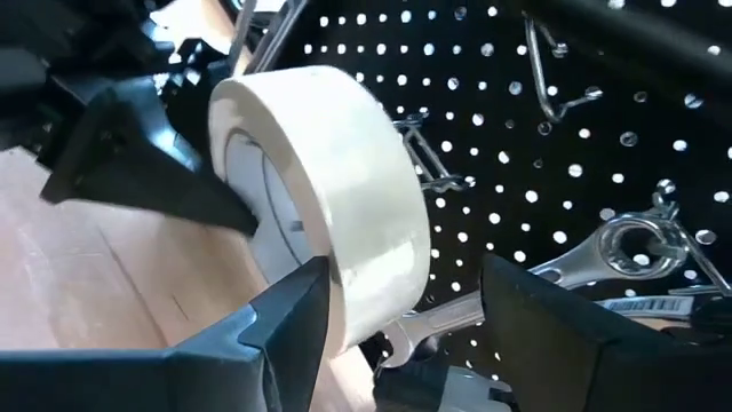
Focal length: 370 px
Relative distance to fingertips: is the silver wrench seen at (596, 262) or the tape roll seen at (309, 153) closer?

The tape roll

